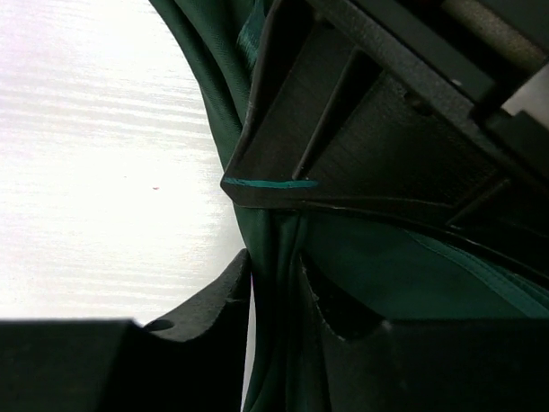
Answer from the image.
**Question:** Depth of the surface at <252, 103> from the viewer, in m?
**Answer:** 0.105 m.

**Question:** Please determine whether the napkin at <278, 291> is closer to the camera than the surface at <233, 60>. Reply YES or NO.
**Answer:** NO.

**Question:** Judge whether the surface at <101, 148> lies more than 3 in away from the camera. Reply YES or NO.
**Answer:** YES.

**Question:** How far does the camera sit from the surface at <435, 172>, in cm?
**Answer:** 7.4 cm.

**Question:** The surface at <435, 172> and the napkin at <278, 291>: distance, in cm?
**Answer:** 9.7 cm.

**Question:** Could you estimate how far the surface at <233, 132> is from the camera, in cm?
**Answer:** 13.4 cm.

